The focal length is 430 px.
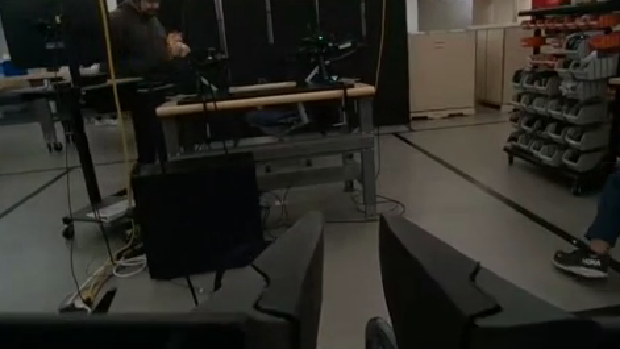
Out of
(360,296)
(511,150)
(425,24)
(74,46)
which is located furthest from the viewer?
(425,24)

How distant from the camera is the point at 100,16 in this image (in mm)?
2398

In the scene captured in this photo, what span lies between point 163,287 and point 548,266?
73.97 inches

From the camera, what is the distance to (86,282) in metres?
2.17

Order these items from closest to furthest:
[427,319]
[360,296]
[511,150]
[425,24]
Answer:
[427,319], [360,296], [511,150], [425,24]

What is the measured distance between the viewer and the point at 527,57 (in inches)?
133.91

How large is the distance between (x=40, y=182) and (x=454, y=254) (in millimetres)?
4478

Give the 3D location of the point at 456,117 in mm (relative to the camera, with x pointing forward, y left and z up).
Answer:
(5308, -1843, 715)

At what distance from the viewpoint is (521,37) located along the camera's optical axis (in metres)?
3.45

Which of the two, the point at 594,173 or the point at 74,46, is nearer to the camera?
the point at 74,46

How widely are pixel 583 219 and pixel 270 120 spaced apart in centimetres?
200.4

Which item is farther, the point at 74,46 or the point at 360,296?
the point at 74,46

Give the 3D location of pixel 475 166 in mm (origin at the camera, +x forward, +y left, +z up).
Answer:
(3563, -1402, 68)

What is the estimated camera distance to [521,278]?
2.00m

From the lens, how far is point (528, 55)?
3.34 metres

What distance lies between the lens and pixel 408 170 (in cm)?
359.4

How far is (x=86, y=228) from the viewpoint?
9.197ft

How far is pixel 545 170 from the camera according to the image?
3.34 metres

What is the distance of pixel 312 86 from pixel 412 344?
256.6 centimetres

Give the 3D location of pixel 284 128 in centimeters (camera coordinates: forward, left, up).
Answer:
(271.4, 15.8, 29.4)

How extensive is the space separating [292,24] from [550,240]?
317.5cm

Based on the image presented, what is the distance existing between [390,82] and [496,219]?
2823 mm

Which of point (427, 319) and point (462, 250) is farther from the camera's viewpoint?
point (462, 250)
